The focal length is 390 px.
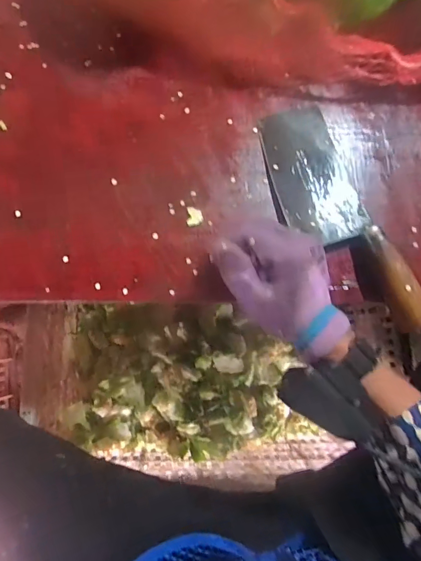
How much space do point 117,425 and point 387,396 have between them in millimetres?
406

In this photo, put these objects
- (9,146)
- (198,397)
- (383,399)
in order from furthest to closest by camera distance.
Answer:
(198,397), (9,146), (383,399)

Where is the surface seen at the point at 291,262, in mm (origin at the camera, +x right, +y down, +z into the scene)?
(60, -15, 305)

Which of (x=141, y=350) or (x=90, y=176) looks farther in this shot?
(x=141, y=350)

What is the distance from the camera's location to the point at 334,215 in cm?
38.2

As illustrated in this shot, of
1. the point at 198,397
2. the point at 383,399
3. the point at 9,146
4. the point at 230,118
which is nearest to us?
the point at 383,399

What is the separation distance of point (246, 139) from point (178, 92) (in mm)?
88

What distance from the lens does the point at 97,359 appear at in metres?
0.617

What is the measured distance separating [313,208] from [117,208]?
0.621ft

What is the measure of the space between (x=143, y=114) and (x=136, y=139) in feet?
0.101

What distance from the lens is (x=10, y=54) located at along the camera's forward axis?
1.287ft

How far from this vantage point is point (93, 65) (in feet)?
1.319

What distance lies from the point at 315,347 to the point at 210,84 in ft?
0.958

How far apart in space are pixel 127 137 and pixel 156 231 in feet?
0.346

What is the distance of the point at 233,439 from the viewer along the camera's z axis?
597 millimetres

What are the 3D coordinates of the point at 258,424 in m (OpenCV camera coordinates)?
(0.070, 0.217, 0.621)

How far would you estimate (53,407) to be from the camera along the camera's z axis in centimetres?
54.9

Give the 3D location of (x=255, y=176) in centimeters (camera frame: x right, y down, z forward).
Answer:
(4.3, -10.5, 39.2)

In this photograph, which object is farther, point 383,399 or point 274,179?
point 274,179

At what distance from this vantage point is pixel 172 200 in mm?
378

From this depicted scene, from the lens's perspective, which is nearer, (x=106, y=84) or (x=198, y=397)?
(x=106, y=84)

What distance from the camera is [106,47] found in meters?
0.407

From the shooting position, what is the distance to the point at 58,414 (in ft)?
1.860
